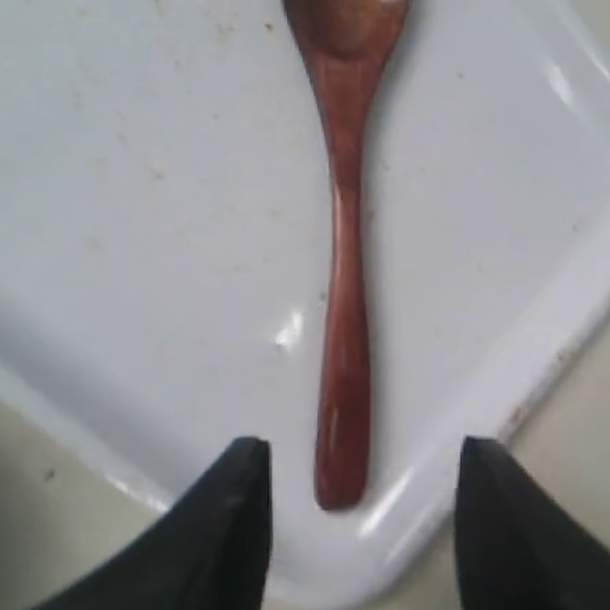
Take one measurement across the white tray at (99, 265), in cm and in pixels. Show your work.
Actual span ≈ 14.6 cm
Edges: (305, 78), (305, 607)
Apparent span = 607 - 78 = 529 px
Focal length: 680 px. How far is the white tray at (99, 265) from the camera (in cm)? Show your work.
Depth = focal length * actual span / apparent span = 680 * 14.6 / 529 = 18.8 cm
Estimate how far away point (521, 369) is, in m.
0.212
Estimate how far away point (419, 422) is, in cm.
20.6
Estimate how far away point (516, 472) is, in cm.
10.2
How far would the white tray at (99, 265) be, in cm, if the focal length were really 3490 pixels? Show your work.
Depth = focal length * actual span / apparent span = 3490 * 14.6 / 529 = 96.3 cm
